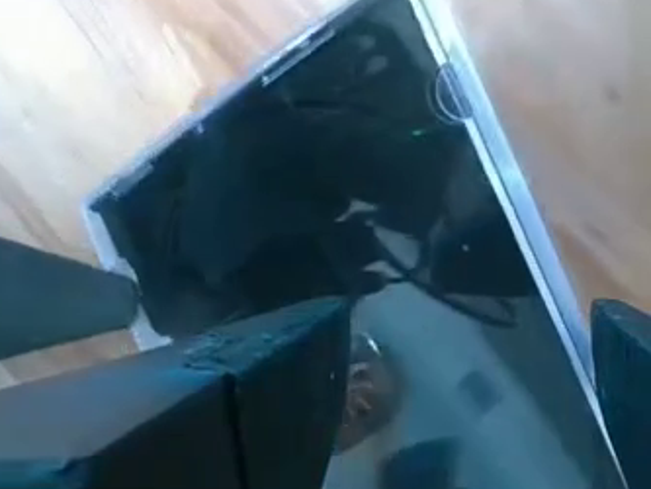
> How far does the camera sit from pixel column 610, row 55? Use m.
0.136
> Okay, pixel column 53, row 157 versus pixel column 591, row 233: which one's closer to the camera?
pixel column 591, row 233
> ok so pixel column 0, row 257 and pixel column 612, row 409, which one is further away from the camera in this shot
pixel column 0, row 257
